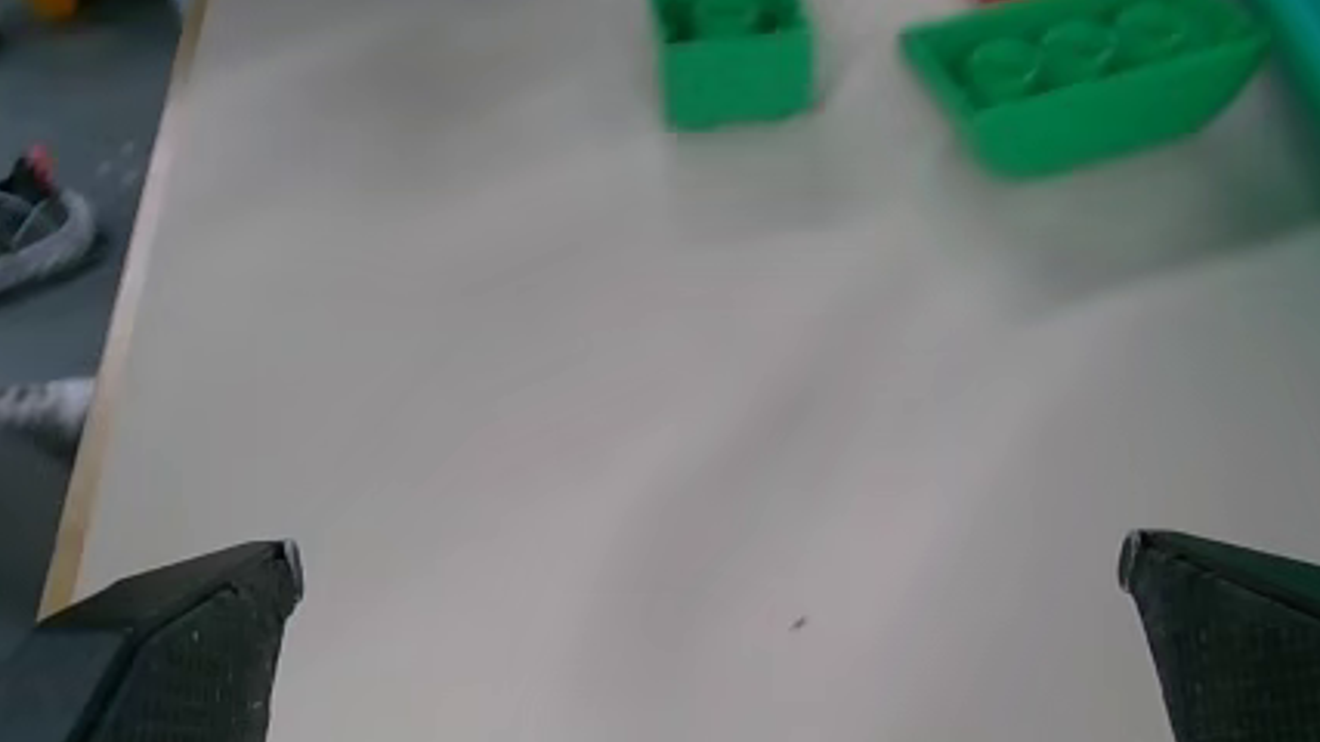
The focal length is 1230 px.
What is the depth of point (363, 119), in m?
0.27
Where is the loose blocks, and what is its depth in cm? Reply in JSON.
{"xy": [734, 38], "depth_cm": 24.7}
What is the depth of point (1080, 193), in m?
0.23
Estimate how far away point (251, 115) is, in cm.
27.1
